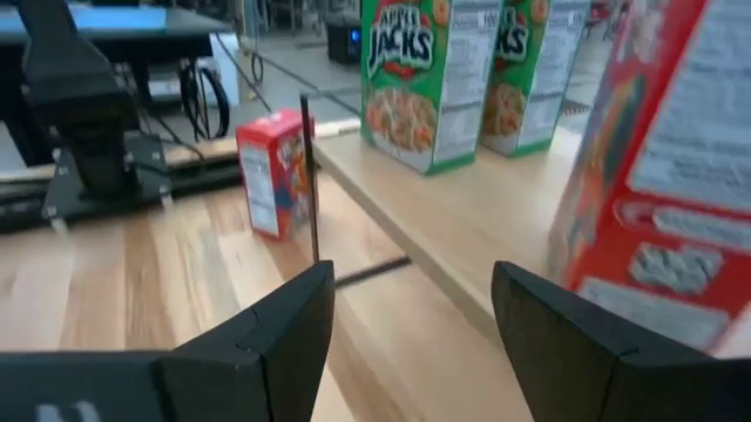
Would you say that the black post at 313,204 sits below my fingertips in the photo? No.
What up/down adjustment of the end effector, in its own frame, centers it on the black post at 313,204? Move the gripper 4.2 cm down.
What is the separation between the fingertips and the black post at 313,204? Looks like 20.2 cm.
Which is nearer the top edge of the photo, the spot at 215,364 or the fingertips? The fingertips are closer to the top edge than the spot at 215,364.
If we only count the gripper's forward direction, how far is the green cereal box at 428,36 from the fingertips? Around 11.7 cm to go.
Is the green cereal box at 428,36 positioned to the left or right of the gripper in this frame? Right for the green cereal box at 428,36.
